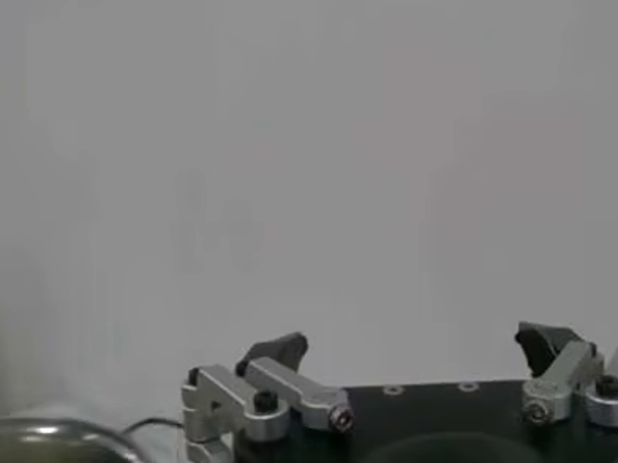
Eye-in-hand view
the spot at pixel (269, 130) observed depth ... 55.4 centimetres
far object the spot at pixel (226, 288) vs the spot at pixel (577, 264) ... the spot at pixel (226, 288)
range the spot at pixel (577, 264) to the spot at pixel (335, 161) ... 24.0 centimetres
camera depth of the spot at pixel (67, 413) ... 84.0 centimetres
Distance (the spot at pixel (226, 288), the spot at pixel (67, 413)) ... 40.0 centimetres
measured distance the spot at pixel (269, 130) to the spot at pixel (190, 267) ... 20.8 centimetres
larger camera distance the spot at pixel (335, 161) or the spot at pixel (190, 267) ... the spot at pixel (190, 267)
